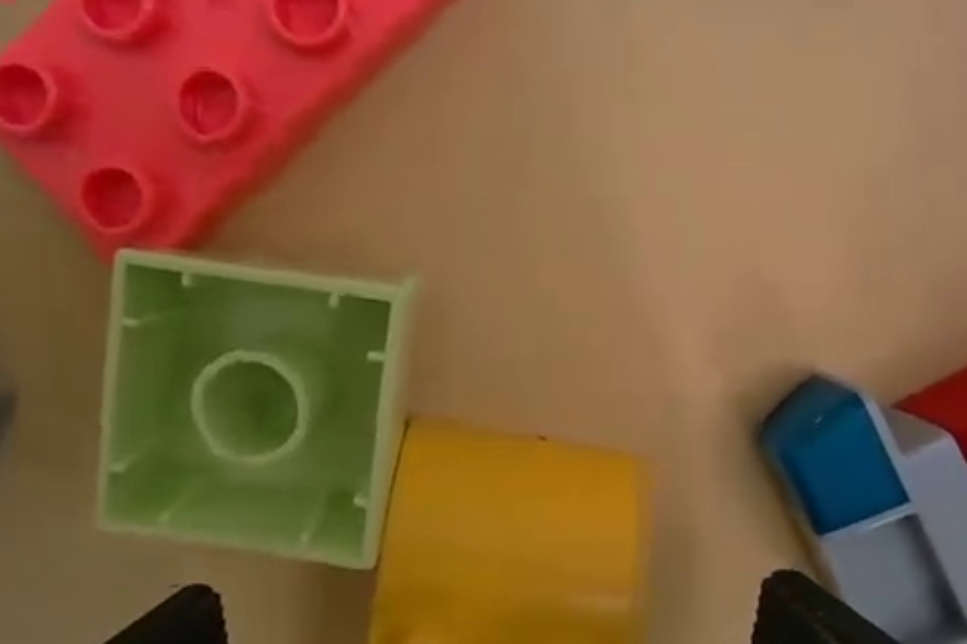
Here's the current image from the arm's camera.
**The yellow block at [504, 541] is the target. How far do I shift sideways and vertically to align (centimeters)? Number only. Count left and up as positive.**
-0.2, 0.8

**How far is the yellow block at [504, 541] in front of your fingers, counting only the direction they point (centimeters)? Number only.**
0.6

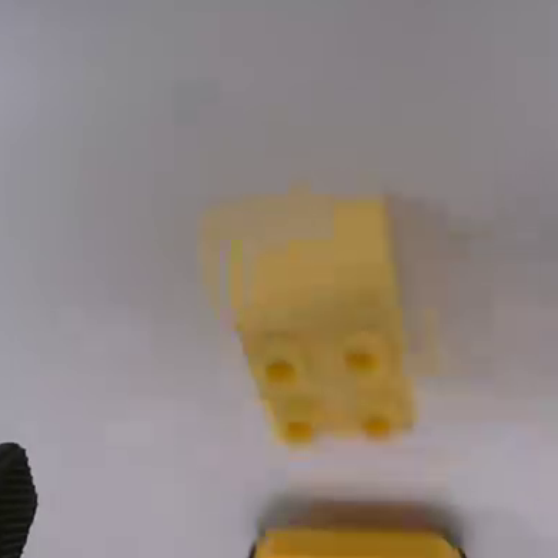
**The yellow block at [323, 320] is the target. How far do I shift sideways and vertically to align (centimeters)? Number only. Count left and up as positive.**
-0.4, 1.7

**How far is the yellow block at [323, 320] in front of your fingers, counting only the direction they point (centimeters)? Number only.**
2.1

